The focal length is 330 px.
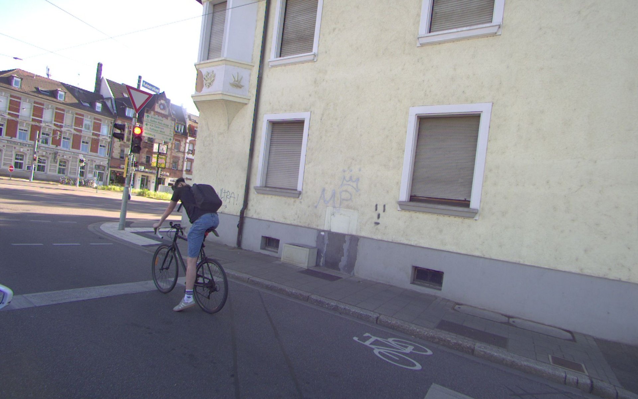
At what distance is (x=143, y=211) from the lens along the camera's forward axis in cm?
1828

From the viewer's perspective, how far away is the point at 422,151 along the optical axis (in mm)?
6810

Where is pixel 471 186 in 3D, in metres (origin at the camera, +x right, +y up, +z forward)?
(2.90, 0.42, 6.28)

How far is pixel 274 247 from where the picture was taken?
872 cm

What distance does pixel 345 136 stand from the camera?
7569 mm

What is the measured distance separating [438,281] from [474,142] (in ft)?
13.2

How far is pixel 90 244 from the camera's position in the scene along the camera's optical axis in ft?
24.9

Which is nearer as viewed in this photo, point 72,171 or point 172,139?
point 172,139

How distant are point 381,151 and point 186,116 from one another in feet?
227

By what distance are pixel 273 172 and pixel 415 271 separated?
14.6ft

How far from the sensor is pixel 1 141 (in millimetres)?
42994

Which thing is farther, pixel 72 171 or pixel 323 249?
pixel 72 171

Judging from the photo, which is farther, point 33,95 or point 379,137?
point 33,95

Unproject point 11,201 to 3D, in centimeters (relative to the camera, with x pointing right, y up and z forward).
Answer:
(-1310, 28, 1390)

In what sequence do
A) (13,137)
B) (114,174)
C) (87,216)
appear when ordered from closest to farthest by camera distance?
1. (87,216)
2. (13,137)
3. (114,174)

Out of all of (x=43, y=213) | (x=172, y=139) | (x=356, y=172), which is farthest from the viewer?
(x=43, y=213)

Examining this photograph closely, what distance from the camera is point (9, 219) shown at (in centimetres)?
945

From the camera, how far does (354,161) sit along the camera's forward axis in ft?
24.4

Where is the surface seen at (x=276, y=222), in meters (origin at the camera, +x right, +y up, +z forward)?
(-1.12, -0.35, 8.47)

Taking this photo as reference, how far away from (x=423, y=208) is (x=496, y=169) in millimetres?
1442

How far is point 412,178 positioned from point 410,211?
2.29 ft

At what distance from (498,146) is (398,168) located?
6.18 feet

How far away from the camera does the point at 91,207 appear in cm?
1628
